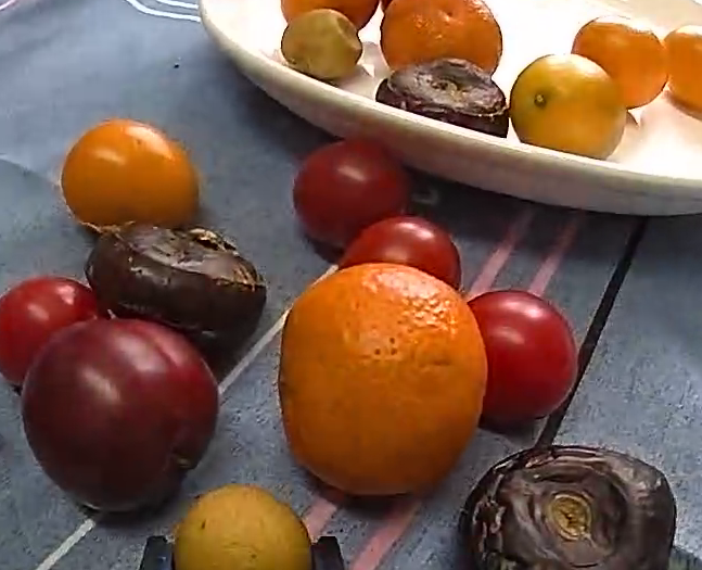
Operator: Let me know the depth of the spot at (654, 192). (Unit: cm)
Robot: Its depth is about 16.9 cm.
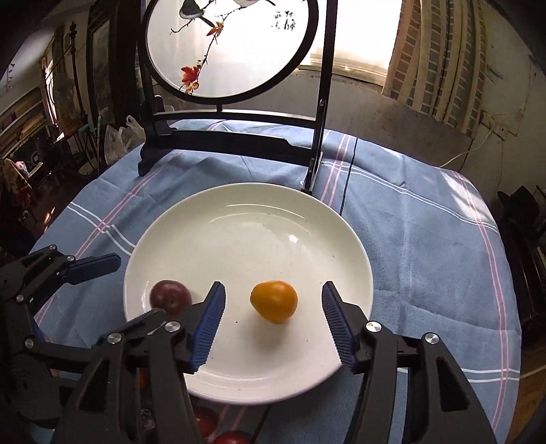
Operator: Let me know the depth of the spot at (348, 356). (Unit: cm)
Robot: Its depth is about 7.0 cm.
